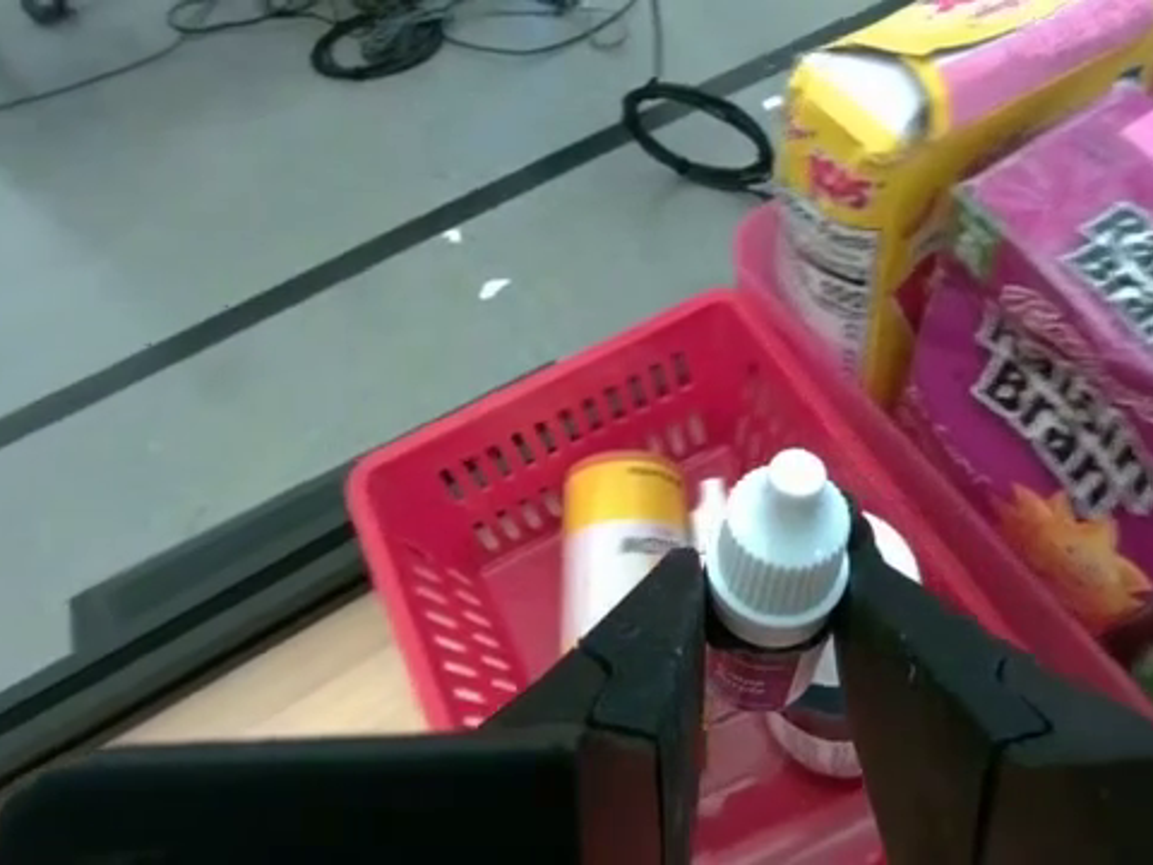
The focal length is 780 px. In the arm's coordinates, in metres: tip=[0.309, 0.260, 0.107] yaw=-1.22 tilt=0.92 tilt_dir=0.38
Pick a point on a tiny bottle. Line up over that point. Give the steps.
Tiny bottle: at (777, 565)
Spot straight below the gripper: (767, 575)
Gap right in the picture ≈ 0.000 m
Gap up in the picture ≈ -0.009 m
Picture right, in the arm's axes = (cos(yaw), sin(yaw)) = (cos(-1.22), sin(-1.22)) = (0.344, -0.939)
Picture up, in the arm's axes = (-sin(yaw), cos(yaw)) = (0.939, 0.344)
Move = gap right × picture right + gap up × picture up = 0.000 × (0.344, -0.939) + (-0.009) × (0.939, 0.344) = (-0.008, -0.003) m
New position = tip + move = (0.309, 0.260) + (-0.008, -0.003) = (0.301, 0.257) m
Length of the move = √((-0.008)² + (-0.003)²) = 0.009 m
Lined up before the move (within 0.02 m)? 0.009 < 0.02, so yes
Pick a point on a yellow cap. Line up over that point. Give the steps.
Yellow cap: at (613, 508)
Spot straight below the gripper: (767, 575)
Gap right in the picture ≈ -0.034 m
Gap up in the picture ≈ 0.050 m
Picture right, in the arm's axes = (cos(yaw), sin(yaw)) = (cos(-1.22), sin(-1.22)) = (0.344, -0.939)
Picture up, in the arm's axes = (-sin(yaw), cos(yaw)) = (0.939, 0.344)
Move = gap right × picture right + gap up × picture up = -0.034 × (0.344, -0.939) + 0.050 × (0.939, 0.344) = (0.035, 0.049) m
New position = tip + move = (0.309, 0.260) + (0.035, 0.049) = (0.344, 0.309) m
Length of the move = √(0.035² + 0.049²) = 0.060 m
Lined up before the move (within 0.02 m)? 0.060 ≥ 0.02, so no
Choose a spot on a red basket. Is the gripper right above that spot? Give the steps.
Red basket: at (498, 481)
Spot straight below the gripper: (767, 575)
Gap right in the picture ≈ -0.067 m
Gap up in the picture ≈ 0.061 m
Picture right, in the arm's axes = (cos(yaw), sin(yaw)) = (cos(-1.22), sin(-1.22)) = (0.344, -0.939)
Picture up, in the arm's axes = (-sin(yaw), cos(yaw)) = (0.939, 0.344)
Move = gap right × picture right + gap up × picture up = -0.067 × (0.344, -0.939) + 0.061 × (0.939, 0.344) = (0.034, 0.084) m
New position = tip + move = (0.309, 0.260) + (0.034, 0.084) = (0.343, 0.344) m
Length of the move = √(0.034² + 0.084²) = 0.091 m
Lined up (within 0.02 m)? 0.091 ≥ 0.02, so no
